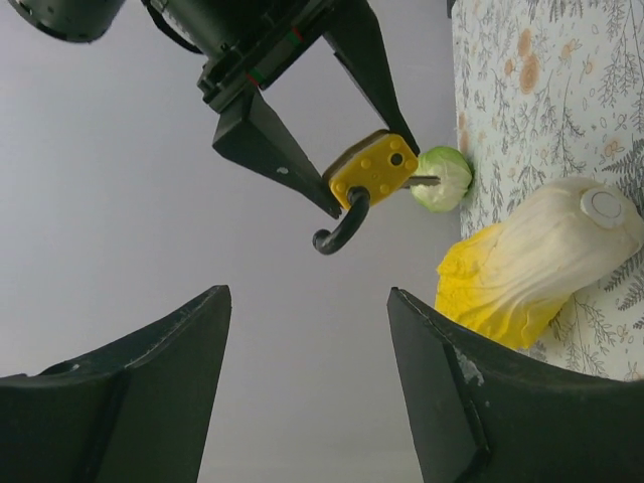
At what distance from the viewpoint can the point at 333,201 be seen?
22.1 cm

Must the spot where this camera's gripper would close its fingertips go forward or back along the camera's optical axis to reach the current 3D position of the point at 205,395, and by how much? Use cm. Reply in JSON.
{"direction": "back", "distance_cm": 3.7}

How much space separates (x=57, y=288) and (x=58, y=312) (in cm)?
4.1

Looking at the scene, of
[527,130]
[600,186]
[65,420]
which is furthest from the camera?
[527,130]

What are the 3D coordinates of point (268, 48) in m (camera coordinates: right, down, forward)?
(-0.021, -0.088, 0.175)

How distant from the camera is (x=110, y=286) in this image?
664 mm

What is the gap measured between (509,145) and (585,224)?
0.809ft

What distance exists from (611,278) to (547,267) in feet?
0.227

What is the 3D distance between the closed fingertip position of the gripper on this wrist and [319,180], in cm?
9.0

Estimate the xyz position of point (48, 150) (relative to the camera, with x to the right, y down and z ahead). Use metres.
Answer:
(-0.461, -0.164, 0.677)

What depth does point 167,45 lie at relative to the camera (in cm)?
70.2

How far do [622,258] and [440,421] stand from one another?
247 mm

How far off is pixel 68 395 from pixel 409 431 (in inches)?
26.68

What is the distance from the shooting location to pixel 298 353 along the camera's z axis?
0.655m

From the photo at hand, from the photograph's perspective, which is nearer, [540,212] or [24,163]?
[540,212]

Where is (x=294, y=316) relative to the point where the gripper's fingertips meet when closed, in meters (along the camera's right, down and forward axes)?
(-0.032, 0.101, 0.512)

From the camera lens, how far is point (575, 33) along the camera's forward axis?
0.346 meters

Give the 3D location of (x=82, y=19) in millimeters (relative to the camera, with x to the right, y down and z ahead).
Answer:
(-128, -124, 215)

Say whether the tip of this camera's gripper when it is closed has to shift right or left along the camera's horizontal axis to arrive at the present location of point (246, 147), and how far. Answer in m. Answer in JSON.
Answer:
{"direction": "left", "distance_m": 0.033}

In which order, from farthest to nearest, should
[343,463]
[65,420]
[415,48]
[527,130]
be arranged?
1. [415,48]
2. [343,463]
3. [527,130]
4. [65,420]

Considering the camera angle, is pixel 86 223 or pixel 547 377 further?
pixel 86 223

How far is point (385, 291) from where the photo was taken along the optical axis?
0.660 meters

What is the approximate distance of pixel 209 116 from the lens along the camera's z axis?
68.5 centimetres

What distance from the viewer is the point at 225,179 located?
0.681 metres

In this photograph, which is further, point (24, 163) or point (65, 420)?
point (24, 163)

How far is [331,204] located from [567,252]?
0.167m

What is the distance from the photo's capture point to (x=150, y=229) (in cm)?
67.3
